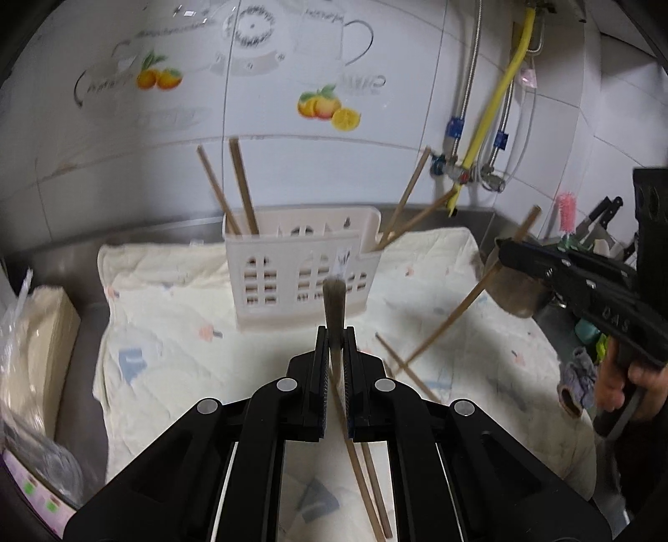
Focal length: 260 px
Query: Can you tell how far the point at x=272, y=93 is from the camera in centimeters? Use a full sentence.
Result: In camera coordinates, the point at x=272, y=93 has a depth of 27.5 centimeters.
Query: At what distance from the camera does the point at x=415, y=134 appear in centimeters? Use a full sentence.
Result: The z-distance from the camera to the point at x=415, y=134 is 39.5 centimeters.
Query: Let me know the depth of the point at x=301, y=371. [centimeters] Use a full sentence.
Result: Along the camera's viewing axis, the point at x=301, y=371 is 9.1 centimeters out.
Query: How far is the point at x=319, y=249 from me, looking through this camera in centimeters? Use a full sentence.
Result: The depth of the point at x=319, y=249 is 27.7 centimeters.
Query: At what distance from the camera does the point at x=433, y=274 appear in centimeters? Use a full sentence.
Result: The estimated depth of the point at x=433, y=274 from the camera is 49.5 centimeters.
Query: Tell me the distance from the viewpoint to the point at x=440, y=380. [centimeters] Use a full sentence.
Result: Seen from the camera, the point at x=440, y=380 lies at a depth of 29.5 centimeters.
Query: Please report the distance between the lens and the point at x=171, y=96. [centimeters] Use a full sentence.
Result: The camera's distance to the point at x=171, y=96 comes out to 21.9 centimeters.
